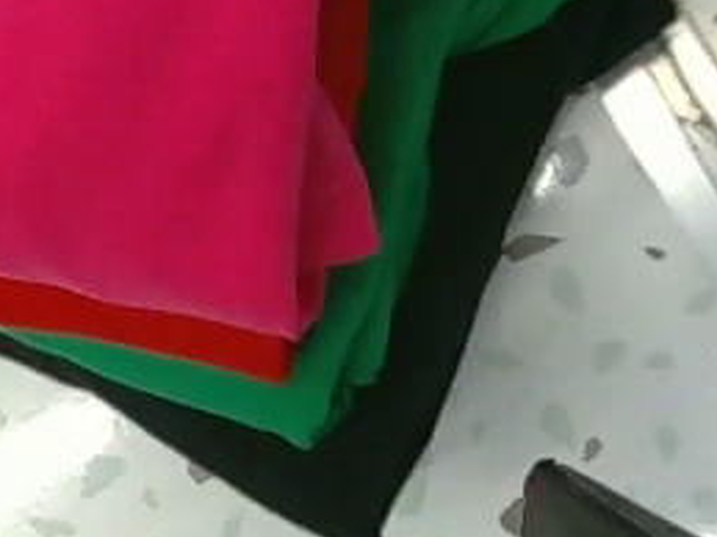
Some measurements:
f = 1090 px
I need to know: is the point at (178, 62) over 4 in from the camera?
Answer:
yes
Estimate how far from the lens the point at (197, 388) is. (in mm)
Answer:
approximately 287 mm
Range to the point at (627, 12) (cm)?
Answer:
approximately 34.5 cm
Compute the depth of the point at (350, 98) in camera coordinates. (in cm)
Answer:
approximately 26.5 cm
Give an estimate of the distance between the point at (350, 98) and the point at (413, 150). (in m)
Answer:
approximately 0.029 m
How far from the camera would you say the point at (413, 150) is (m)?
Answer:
approximately 0.286 m
